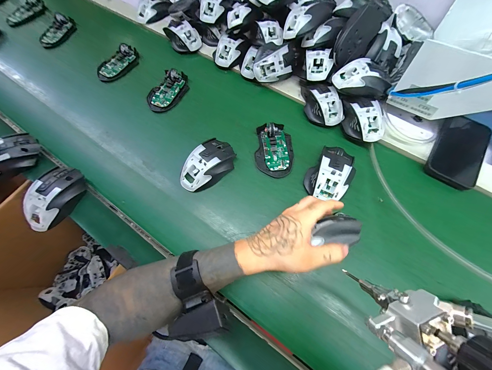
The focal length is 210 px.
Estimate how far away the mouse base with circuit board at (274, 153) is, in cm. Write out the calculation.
Endpoints: (273, 122), (273, 177)
Real size: about 10.6 cm
Size in pixels = 177 - 122 = 55 px
Depth = focal length * real size / size in pixels = 210 * 10.6 / 55 = 40.5 cm
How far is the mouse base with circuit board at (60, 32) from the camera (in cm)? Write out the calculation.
Endpoints: (68, 16), (48, 48)
Real size: about 10.4 cm
Size in pixels = sqrt((68 - 48)^2 + (48 - 16)^2) = 38 px
Depth = focal length * real size / size in pixels = 210 * 10.4 / 38 = 57.5 cm
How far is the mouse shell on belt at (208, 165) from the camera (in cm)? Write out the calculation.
Endpoints: (181, 185), (230, 145)
Real size: about 11.9 cm
Size in pixels = sqrt((230 - 181)^2 + (185 - 145)^2) = 63 px
Depth = focal length * real size / size in pixels = 210 * 11.9 / 63 = 39.7 cm
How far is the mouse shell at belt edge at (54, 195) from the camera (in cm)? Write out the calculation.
Endpoints: (26, 220), (81, 173)
Real size: about 12.8 cm
Size in pixels = sqrt((81 - 26)^2 + (220 - 173)^2) = 72 px
Depth = focal length * real size / size in pixels = 210 * 12.8 / 72 = 37.3 cm
